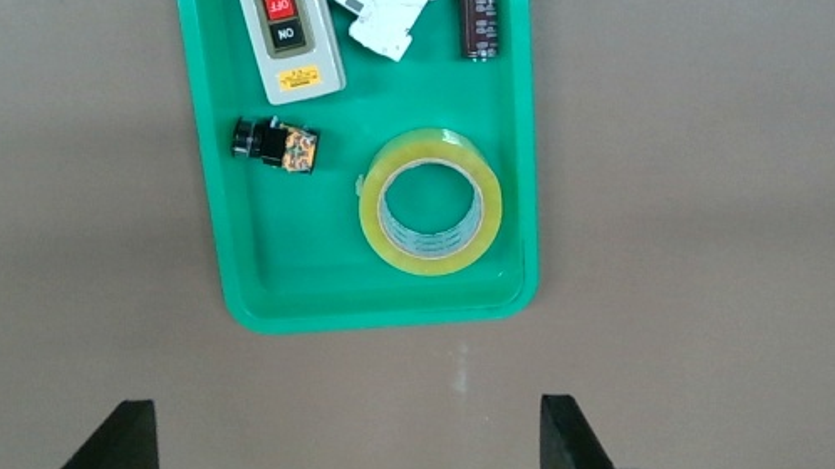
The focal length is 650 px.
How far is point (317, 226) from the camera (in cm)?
55.9
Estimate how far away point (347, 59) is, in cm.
52.4
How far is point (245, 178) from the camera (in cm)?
54.7
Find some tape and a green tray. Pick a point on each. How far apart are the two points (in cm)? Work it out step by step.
Tape: pixel (448, 250), depth ≈ 52.2 cm
Green tray: pixel (299, 267), depth ≈ 56.9 cm
Gap in the image plane ≈ 12.8 cm
Depth gap = 56.9 - 52.2 = 4.7 cm
Straight-line distance = √(gap in the image plane² + depth gap²) = √(12.8² + 4.7²) = 13.6 cm
